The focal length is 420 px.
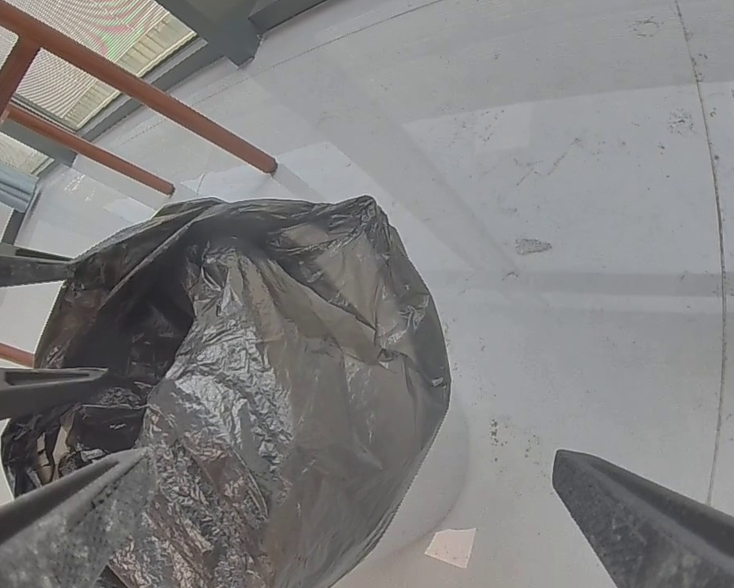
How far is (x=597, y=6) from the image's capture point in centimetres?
36.4

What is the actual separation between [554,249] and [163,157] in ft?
2.994

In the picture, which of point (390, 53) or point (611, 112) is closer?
point (611, 112)

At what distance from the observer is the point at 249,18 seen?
0.741 metres

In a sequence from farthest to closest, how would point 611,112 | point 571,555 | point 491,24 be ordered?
1. point 491,24
2. point 611,112
3. point 571,555

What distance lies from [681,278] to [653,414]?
0.105m

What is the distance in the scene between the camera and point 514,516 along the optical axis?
0.302 metres

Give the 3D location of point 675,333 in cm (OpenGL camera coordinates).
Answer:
(23.0, -3.4, -27.1)

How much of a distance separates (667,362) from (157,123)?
1.218 m

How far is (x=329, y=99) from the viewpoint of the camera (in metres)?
0.589

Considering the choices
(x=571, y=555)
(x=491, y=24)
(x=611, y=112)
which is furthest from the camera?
(x=491, y=24)

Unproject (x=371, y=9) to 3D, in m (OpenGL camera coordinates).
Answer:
(0.010, 0.472, -0.603)

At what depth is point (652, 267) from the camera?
0.291 meters

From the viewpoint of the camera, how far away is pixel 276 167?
61.1 centimetres

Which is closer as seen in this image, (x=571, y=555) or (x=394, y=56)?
(x=571, y=555)

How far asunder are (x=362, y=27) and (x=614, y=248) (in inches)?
21.13

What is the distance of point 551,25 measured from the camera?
39.5cm

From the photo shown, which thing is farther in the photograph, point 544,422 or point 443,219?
point 443,219

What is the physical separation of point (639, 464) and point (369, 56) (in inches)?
23.55

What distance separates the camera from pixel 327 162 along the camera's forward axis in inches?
21.55

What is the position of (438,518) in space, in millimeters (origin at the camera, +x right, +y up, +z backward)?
(61, -192, -335)

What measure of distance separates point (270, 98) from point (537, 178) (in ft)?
1.741

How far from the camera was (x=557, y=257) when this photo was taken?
13.36 inches
